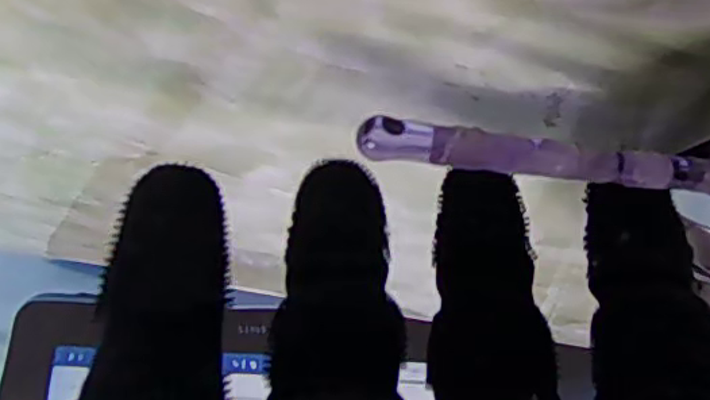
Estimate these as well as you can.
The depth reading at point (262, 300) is 583 millimeters.
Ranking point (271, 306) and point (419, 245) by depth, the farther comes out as point (271, 306).
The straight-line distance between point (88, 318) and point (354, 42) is 496 millimeters.
